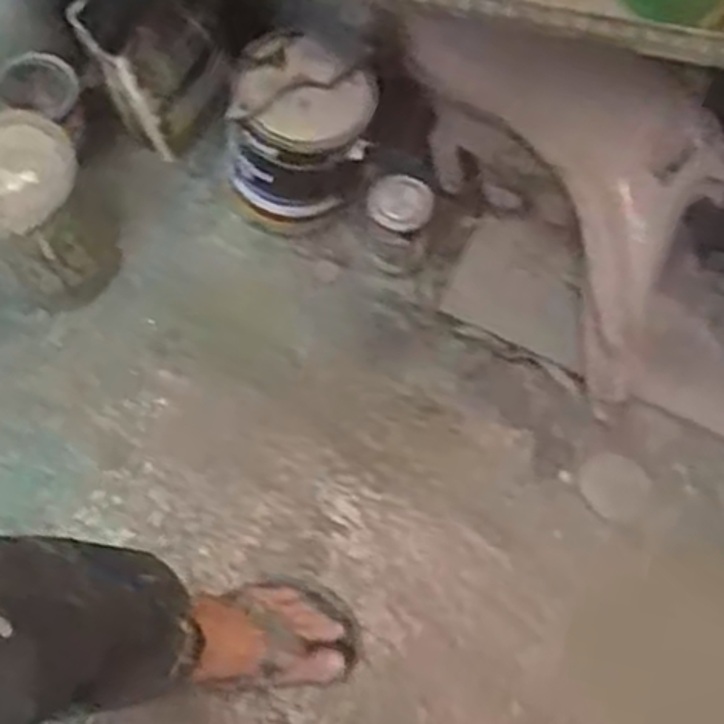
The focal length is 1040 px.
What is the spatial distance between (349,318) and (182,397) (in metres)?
0.238

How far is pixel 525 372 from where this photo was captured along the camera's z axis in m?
1.302

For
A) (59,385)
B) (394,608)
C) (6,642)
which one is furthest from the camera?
(59,385)

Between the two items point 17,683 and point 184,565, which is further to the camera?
point 184,565

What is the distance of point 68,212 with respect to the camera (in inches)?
49.91

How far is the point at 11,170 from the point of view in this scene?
1.197 meters

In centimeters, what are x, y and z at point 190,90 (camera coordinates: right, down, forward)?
(-22.2, -35.2, 131.6)

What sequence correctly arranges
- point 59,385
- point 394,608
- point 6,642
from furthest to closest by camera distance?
point 59,385 > point 394,608 > point 6,642

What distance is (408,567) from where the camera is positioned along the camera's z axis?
1210 mm

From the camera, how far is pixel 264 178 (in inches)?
50.93

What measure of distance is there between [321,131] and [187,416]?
38.9 cm

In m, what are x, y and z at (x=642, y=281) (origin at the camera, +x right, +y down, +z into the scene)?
(0.331, -0.097, 1.249)

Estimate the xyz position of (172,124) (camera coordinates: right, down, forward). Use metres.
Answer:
(-0.253, -0.316, 1.353)

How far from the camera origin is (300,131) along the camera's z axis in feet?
3.915

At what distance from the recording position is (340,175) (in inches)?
49.81

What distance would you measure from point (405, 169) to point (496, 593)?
544 mm

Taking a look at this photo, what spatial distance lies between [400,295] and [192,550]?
0.420 metres

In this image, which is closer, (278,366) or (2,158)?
(2,158)

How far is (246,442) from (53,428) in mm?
243

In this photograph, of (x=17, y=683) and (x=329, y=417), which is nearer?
(x=17, y=683)

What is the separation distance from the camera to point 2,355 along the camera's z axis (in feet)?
4.367

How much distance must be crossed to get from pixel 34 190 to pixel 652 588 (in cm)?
84.2

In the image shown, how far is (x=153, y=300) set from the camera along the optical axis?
53.97 inches
